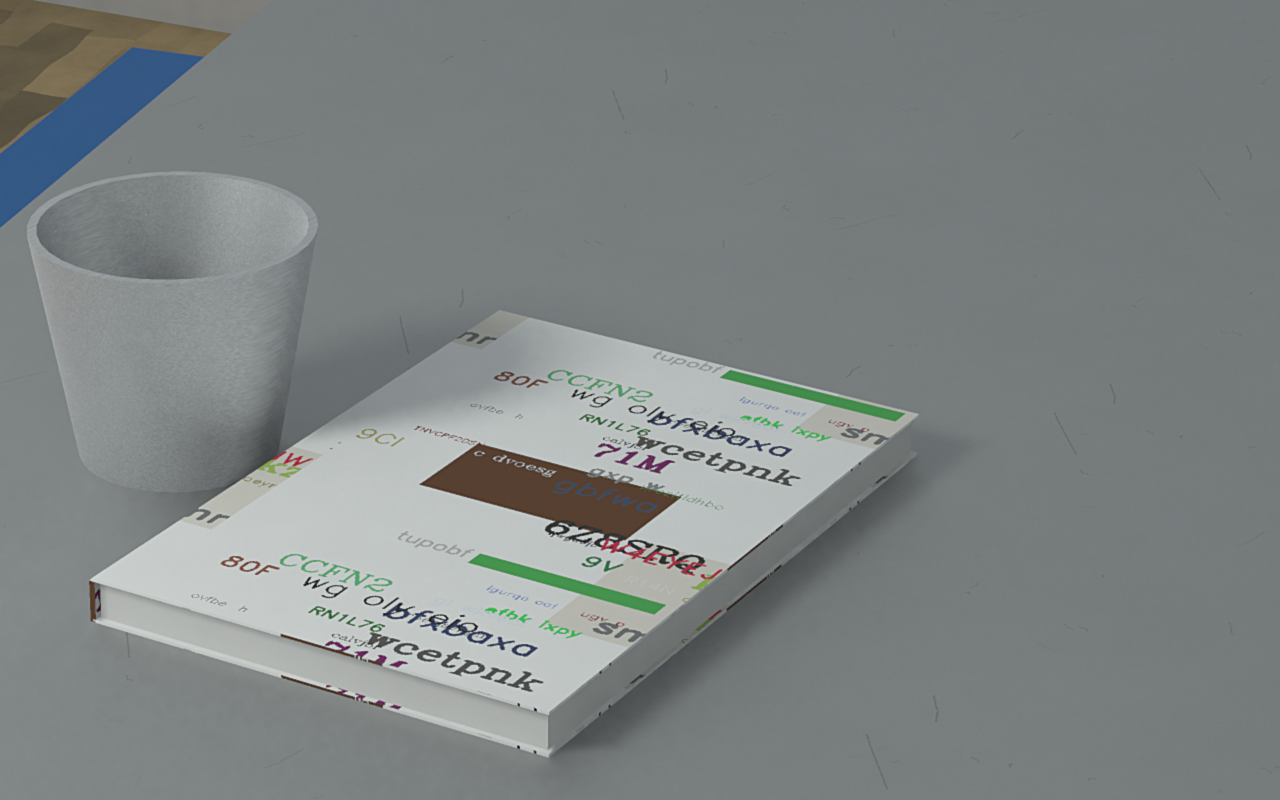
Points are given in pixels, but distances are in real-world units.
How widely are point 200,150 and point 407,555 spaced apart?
0.38 metres

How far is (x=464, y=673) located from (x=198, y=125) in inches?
18.82

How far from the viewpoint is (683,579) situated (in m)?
1.36

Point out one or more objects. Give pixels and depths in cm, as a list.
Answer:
- cup (174, 343): 141.4 cm

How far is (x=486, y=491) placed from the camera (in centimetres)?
141.7

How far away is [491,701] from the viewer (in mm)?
1301

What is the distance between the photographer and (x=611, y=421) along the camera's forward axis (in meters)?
1.47

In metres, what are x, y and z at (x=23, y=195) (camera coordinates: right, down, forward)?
(-0.369, -0.122, 2.726)

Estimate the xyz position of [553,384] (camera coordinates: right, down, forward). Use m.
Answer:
(-0.028, -0.005, 1.490)

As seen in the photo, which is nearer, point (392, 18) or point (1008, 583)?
point (1008, 583)

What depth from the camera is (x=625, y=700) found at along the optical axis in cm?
132.6

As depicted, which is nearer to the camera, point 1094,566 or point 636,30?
point 1094,566

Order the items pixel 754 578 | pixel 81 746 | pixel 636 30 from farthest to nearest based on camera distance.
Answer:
1. pixel 636 30
2. pixel 754 578
3. pixel 81 746

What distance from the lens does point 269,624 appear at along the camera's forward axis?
133.4 centimetres

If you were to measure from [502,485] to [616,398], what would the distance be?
75 millimetres

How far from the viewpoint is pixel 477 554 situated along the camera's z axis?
137.7 centimetres

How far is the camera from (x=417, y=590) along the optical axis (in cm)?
135.5

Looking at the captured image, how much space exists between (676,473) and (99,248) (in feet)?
0.67
